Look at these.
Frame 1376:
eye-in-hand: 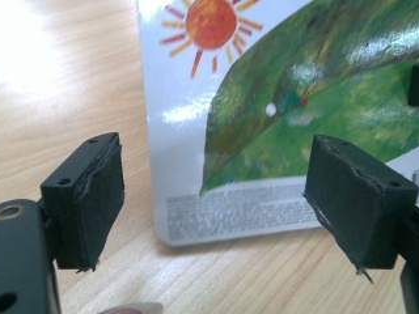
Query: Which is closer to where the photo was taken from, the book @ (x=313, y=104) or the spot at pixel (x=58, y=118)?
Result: the book @ (x=313, y=104)
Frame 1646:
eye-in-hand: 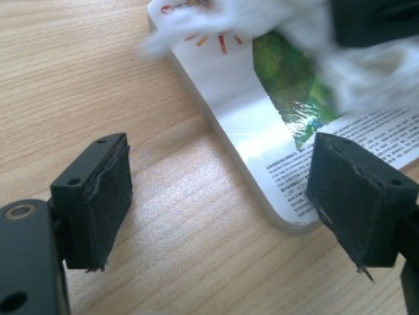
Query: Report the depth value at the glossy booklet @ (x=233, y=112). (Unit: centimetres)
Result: approx. 11.7 centimeters
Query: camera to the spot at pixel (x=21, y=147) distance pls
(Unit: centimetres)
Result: approx. 11.0 centimeters
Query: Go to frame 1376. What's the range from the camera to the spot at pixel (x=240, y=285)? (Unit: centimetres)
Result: approx. 13.9 centimeters
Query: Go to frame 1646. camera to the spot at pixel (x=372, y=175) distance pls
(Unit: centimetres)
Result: approx. 6.8 centimeters
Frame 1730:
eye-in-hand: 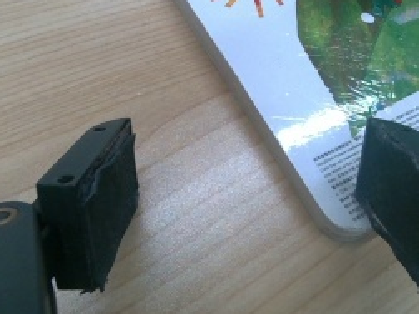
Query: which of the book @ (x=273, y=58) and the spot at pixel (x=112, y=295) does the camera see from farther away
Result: the book @ (x=273, y=58)
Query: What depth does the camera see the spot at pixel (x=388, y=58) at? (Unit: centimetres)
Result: approx. 12.4 centimeters
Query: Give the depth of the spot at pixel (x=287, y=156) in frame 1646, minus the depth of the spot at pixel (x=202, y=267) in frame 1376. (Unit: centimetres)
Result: -3.2 centimeters
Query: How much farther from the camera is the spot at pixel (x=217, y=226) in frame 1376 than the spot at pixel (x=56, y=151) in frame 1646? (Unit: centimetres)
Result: 3.5 centimeters
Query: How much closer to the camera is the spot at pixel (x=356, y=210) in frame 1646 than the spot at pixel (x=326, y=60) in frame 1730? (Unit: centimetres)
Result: 5.0 centimeters
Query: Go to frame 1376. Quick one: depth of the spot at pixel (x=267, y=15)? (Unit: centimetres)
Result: approx. 13.6 centimeters
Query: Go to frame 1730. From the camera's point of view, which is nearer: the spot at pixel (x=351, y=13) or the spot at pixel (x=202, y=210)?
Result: the spot at pixel (x=202, y=210)
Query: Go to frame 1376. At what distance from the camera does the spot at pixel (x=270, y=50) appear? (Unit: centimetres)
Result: approx. 13.9 centimeters
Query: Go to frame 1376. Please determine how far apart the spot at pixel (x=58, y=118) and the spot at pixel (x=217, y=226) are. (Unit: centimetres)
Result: approx. 13.8 centimeters
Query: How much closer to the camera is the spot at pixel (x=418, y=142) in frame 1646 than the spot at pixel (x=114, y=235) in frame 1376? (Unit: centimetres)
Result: 2.7 centimeters
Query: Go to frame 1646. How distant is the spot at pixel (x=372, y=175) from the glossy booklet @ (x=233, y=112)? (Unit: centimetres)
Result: approx. 6.1 centimeters
